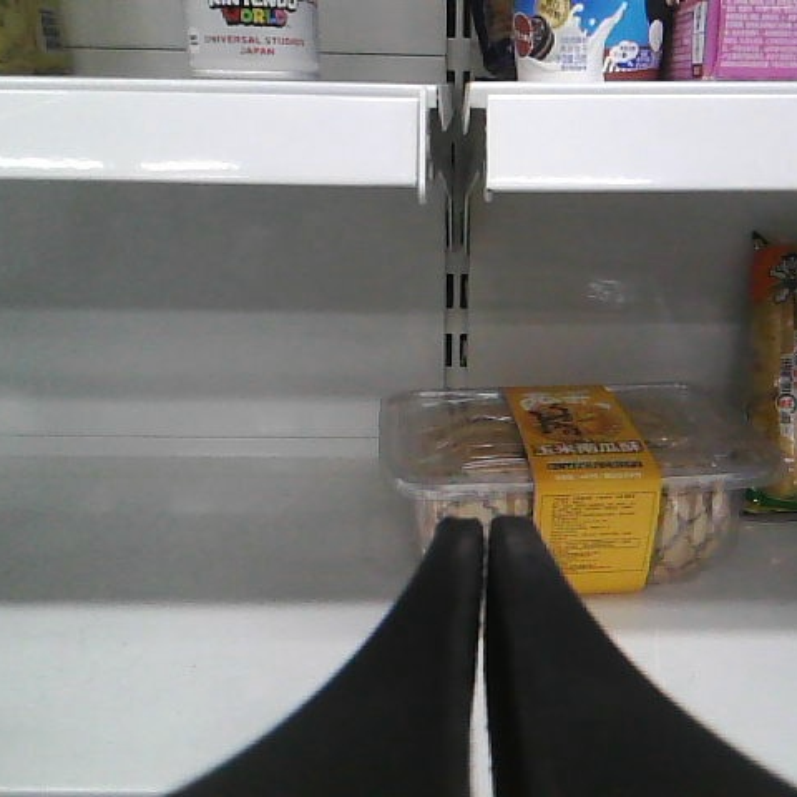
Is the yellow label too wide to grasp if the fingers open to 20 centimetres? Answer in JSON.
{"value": false}
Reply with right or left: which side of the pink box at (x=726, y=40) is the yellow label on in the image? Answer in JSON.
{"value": "left"}
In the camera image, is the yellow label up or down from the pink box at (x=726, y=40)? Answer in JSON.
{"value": "down"}
